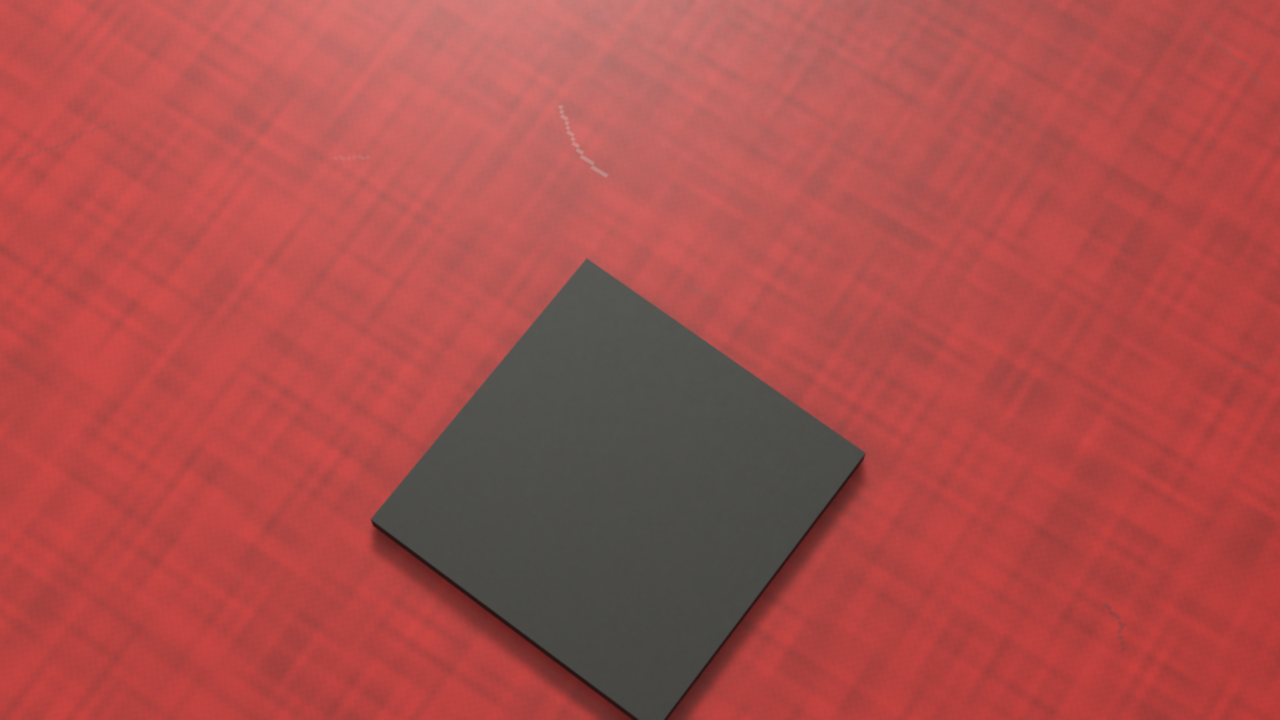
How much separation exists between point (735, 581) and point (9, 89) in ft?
0.503

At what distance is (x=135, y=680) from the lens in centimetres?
36.1

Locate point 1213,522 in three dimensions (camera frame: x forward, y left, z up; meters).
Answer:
(0.370, -0.093, -0.026)

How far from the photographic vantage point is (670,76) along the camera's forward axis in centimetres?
39.9

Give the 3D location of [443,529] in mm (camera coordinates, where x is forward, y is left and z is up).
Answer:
(366, 31, -27)

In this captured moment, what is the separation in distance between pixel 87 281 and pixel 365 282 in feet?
0.153

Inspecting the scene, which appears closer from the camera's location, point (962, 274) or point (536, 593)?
point (536, 593)

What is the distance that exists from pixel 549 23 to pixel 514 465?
83 mm

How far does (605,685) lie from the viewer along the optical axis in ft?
1.171

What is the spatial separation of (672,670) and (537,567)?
2.7 cm

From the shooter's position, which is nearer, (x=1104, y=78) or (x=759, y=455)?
(x=759, y=455)

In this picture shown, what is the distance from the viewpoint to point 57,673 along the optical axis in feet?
1.186

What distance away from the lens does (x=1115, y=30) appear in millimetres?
402

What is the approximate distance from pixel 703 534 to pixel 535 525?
0.088 feet

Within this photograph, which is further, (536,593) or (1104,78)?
(1104,78)

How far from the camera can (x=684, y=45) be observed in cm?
40.1

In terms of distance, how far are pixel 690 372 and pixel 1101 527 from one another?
0.071 meters

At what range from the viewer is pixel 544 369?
1.232 ft

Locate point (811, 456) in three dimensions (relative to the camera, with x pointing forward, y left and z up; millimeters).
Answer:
(370, -28, -16)

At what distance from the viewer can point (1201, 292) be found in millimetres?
385

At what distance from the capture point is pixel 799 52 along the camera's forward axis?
1.314 feet
